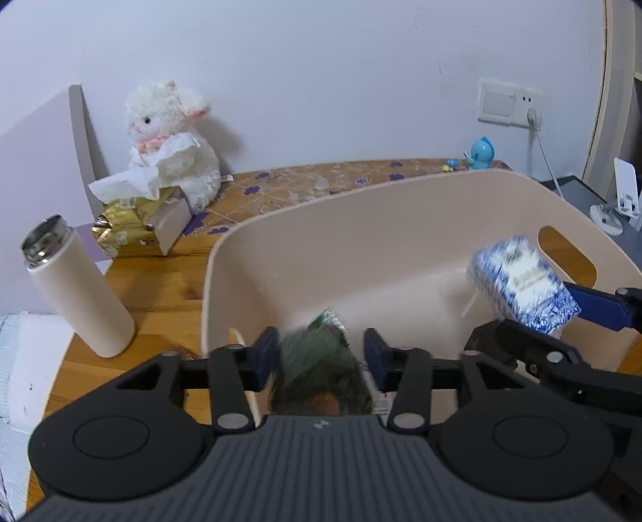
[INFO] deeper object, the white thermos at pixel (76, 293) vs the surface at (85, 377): The surface at (85, 377)
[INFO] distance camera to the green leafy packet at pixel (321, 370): 12.4 cm
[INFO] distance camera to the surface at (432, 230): 26.9 cm
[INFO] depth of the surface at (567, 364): 8.1 cm
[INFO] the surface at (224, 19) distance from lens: 35.4 cm
